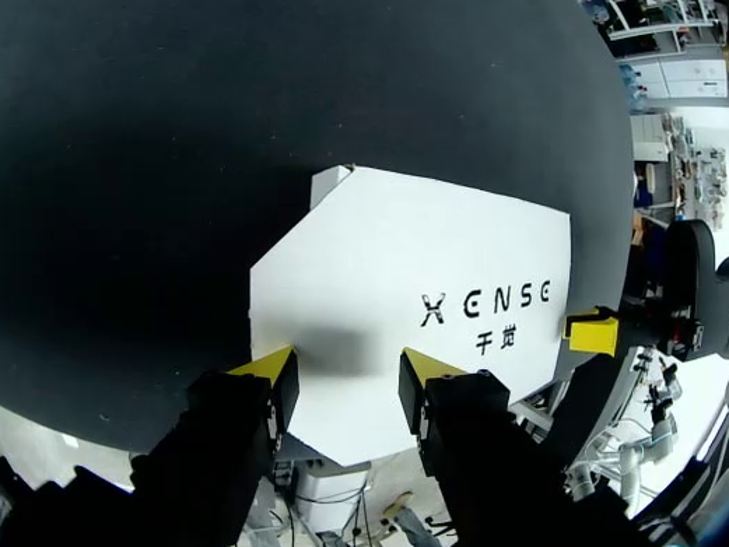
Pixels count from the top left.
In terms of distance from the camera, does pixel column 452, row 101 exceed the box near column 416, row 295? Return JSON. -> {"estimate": true}
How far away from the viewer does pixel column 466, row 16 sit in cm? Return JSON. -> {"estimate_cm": 16.0}
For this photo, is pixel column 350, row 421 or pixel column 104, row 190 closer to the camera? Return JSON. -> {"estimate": "pixel column 104, row 190"}
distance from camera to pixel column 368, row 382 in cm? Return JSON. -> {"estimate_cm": 14.0}
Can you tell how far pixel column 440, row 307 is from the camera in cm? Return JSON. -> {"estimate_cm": 14.9}
